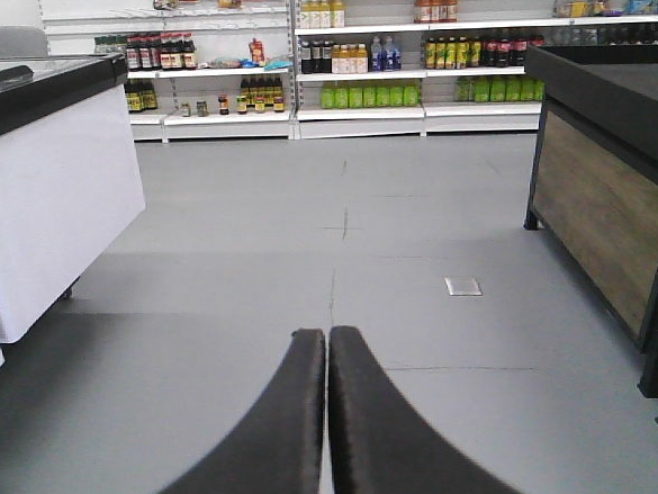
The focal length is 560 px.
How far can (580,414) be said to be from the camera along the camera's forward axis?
4.736 ft

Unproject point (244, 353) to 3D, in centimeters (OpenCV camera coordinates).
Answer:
(-25.8, 32.6, 170.2)

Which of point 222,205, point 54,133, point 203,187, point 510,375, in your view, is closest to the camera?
point 54,133

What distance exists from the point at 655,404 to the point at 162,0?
3.81 metres

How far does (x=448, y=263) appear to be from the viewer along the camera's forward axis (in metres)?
2.18

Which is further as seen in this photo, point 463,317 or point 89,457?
point 463,317

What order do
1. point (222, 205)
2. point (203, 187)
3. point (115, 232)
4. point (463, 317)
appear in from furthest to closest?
point (203, 187)
point (222, 205)
point (463, 317)
point (115, 232)

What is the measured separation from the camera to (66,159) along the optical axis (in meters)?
1.42

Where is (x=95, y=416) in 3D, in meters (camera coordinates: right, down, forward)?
(-0.618, 0.449, 1.484)

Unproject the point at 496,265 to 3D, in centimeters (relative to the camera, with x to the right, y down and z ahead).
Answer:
(64.6, 6.9, 215.9)

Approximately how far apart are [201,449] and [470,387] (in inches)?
28.58

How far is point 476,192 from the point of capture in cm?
286.0

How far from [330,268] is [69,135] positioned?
3.552ft

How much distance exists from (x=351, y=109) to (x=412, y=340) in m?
2.59

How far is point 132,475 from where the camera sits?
1307mm

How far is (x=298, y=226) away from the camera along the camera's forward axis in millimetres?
2547

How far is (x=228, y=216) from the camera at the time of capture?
268.3cm

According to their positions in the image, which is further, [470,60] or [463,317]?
[470,60]

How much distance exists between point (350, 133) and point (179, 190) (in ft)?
4.55

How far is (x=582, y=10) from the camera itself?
12.150 ft

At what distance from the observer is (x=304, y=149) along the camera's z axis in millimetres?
3700

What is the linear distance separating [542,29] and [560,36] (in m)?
0.13

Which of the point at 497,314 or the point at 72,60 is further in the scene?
the point at 497,314
